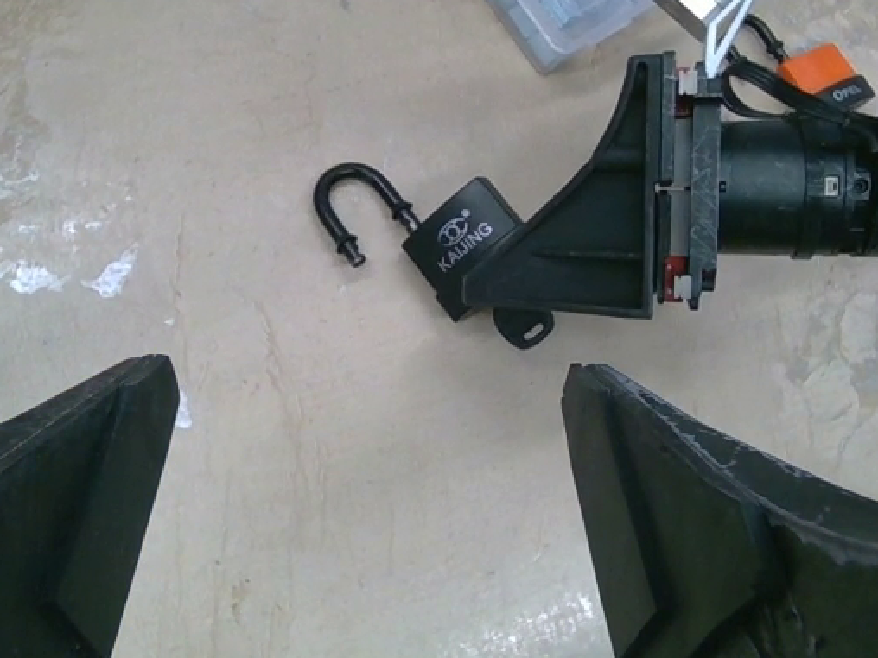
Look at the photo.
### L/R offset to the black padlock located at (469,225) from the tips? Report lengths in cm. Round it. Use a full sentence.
The side-to-side move that centers the gripper on the black padlock located at (469,225) is 4 cm to the right.

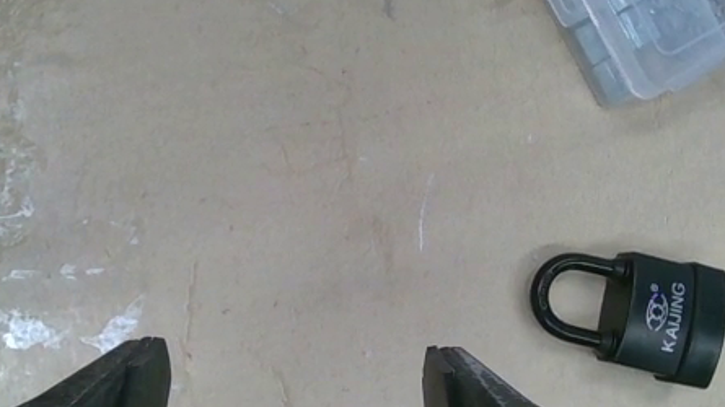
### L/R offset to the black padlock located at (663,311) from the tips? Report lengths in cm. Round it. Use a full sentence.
The side-to-side move that centers the gripper on the black padlock located at (663,311) is 16 cm to the right.

